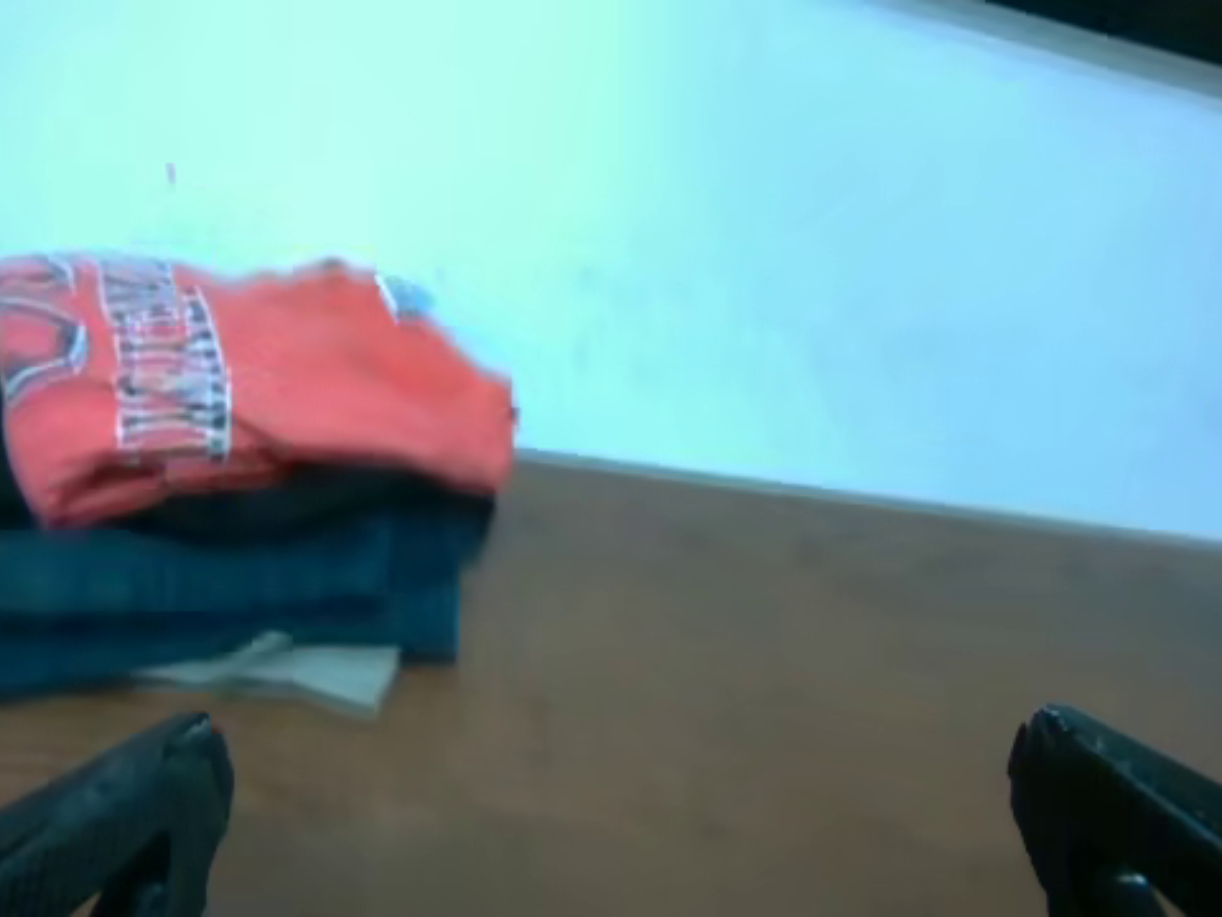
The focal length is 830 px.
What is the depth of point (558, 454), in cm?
65.8
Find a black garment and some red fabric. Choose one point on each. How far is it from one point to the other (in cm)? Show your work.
Black garment: pixel (230, 518), depth ≈ 36.1 cm
Red fabric: pixel (192, 378), depth ≈ 35.8 cm
Gap in the image plane ≈ 6.3 cm
Depth gap = 36.1 - 35.8 = 0.3 cm
Distance = √(gap in the image plane² + depth gap²) = √(6.3² + 0.3²) = 6.3 cm
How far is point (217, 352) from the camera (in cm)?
38.0
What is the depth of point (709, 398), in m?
0.651
